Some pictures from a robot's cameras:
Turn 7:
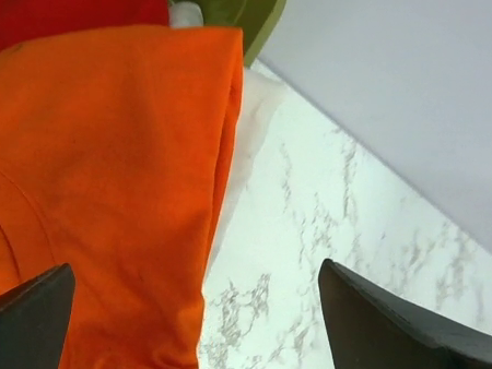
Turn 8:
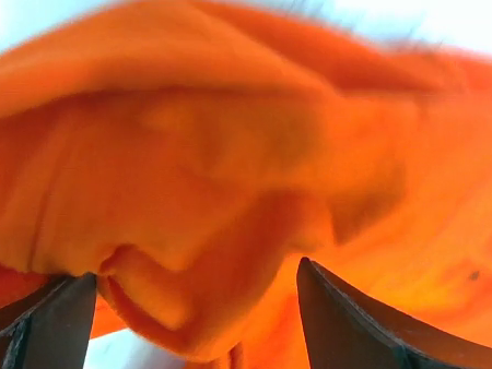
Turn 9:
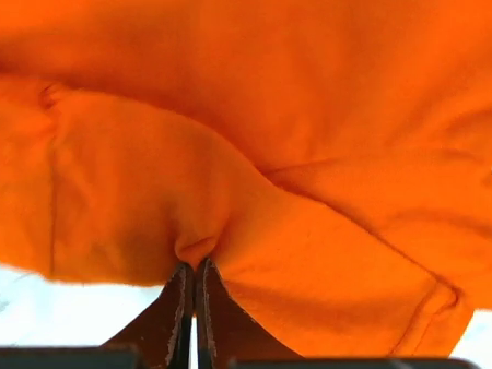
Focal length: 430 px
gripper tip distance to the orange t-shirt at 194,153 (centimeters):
4.3
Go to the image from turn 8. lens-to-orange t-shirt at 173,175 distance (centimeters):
13.8
